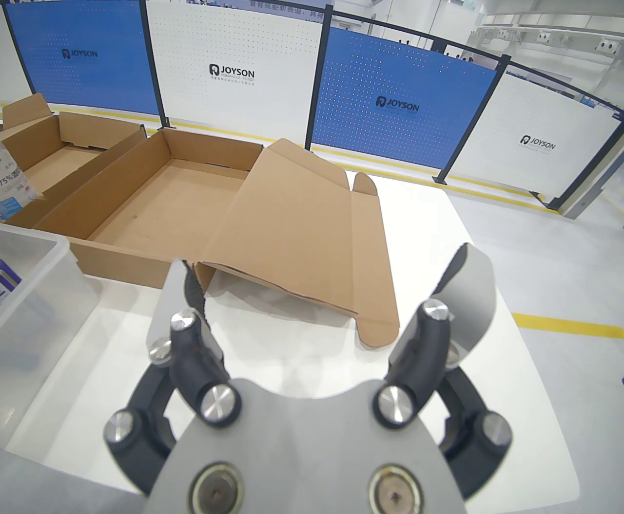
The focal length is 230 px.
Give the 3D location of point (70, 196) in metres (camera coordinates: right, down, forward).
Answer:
(-0.328, -0.070, 0.296)

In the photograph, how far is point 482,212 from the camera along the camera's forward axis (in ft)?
7.028

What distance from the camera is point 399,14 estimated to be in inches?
84.40

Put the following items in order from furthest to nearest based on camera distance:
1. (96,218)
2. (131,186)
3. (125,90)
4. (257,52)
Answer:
(125,90), (257,52), (131,186), (96,218)

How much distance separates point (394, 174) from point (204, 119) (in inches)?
79.84

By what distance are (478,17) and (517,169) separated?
1.784 metres

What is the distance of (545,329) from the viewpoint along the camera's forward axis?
133.3 centimetres

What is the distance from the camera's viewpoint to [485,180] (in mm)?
2552

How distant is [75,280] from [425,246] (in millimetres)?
511

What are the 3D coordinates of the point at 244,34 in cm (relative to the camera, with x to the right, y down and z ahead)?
(-53.8, -173.6, 180.0)

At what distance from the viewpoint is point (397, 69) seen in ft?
6.173

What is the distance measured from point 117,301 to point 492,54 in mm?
2825

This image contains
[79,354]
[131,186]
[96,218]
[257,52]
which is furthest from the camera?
[257,52]

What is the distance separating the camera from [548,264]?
176.9 cm

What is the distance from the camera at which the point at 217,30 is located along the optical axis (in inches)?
70.29

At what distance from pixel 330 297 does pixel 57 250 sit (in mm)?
283

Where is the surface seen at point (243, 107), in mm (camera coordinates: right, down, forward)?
(-653, -1360, 2212)

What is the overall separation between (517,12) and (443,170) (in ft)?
6.521

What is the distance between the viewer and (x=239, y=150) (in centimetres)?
48.0

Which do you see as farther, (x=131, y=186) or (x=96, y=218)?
(x=131, y=186)

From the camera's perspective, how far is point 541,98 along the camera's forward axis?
1.845 metres

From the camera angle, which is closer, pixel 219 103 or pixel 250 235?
pixel 250 235
